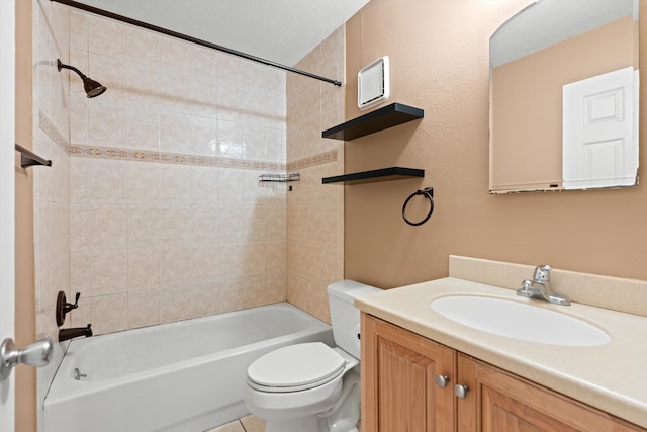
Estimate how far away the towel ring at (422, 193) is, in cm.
142.6
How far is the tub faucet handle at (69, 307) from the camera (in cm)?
153.2
